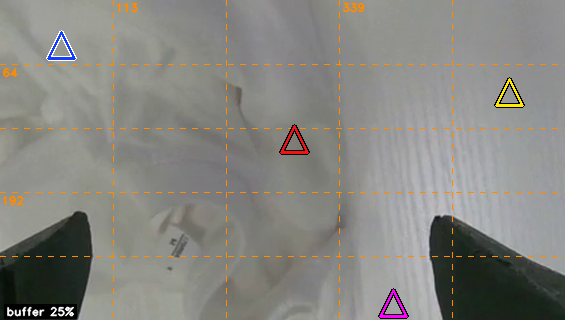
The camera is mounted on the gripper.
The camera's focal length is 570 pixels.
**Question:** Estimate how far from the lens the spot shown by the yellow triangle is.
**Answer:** about 26.7 cm

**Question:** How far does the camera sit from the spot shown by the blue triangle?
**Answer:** about 25.3 cm

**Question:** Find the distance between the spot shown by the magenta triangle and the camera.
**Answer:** about 27.6 cm

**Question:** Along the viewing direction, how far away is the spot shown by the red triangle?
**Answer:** about 27.3 cm

